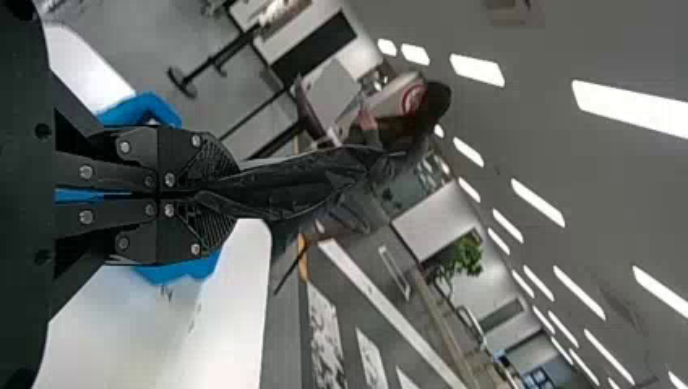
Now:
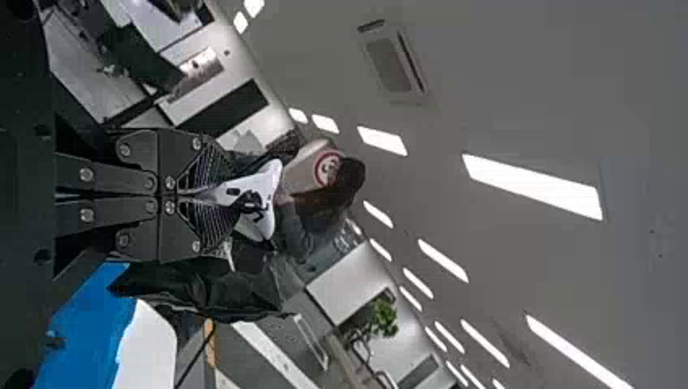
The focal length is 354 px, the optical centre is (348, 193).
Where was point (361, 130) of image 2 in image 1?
[453, 59]
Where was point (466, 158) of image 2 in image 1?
[576, 85]
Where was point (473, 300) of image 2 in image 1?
[569, 248]
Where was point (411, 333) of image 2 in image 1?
[496, 274]
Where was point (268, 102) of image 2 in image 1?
[356, 35]
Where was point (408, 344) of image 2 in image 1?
[492, 285]
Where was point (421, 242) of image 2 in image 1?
[514, 182]
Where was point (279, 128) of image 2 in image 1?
[368, 62]
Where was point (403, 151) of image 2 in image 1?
[500, 81]
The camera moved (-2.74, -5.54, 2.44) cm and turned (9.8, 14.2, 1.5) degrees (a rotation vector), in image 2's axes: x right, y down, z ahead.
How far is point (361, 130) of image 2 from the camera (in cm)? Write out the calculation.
Match in image 1: (453, 59)
Lens distortion: small
Corrected for the turn = (453, 59) rotated by (-9.8, -14.2, -1.5) degrees = (357, 127)
Parallax in x = 357 - 361 = -4 px, too small to triangulate
Depth: about 515.1 cm
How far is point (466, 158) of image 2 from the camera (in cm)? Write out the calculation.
Match in image 1: (576, 85)
Lens distortion: small
Corrected for the turn = (576, 85) rotated by (-9.8, -14.2, -1.5) degrees = (460, 153)
Parallax in x = 460 - 466 = -6 px, too small to triangulate
Depth: about 324.7 cm
